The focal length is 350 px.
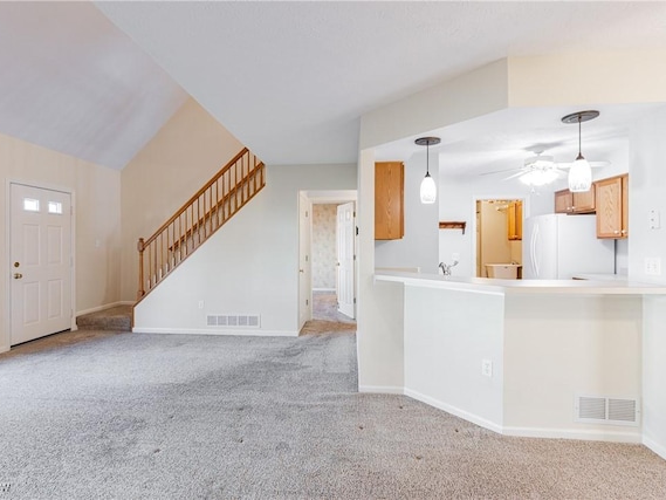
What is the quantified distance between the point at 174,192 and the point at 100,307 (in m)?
2.32

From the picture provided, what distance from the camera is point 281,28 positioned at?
1791mm

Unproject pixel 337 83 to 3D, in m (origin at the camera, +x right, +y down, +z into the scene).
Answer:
(0.03, -1.15, 2.44)

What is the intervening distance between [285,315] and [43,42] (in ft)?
13.6

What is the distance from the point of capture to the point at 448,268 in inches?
155

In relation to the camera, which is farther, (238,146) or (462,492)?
(238,146)

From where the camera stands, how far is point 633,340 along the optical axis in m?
2.37

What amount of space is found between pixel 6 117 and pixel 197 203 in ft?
8.51

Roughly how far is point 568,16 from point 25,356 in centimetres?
565

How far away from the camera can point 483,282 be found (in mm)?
2475

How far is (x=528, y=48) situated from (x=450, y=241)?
13.1 ft

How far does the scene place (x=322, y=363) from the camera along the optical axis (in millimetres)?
3828

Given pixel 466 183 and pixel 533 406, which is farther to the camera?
pixel 466 183

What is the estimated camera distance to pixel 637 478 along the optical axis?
200cm

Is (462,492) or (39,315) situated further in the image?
(39,315)

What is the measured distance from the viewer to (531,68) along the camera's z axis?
2189 mm

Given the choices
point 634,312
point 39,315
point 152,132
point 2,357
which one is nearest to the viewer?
point 634,312

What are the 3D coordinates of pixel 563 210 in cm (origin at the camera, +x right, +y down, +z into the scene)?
(312, -54, 492)

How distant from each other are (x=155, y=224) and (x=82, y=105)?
228 centimetres

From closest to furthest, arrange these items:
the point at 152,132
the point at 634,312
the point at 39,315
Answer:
1. the point at 634,312
2. the point at 39,315
3. the point at 152,132

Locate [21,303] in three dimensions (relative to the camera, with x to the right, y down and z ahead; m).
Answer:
(-3.95, 0.68, 4.32)

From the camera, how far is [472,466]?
2.07 metres

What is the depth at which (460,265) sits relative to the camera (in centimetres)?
594
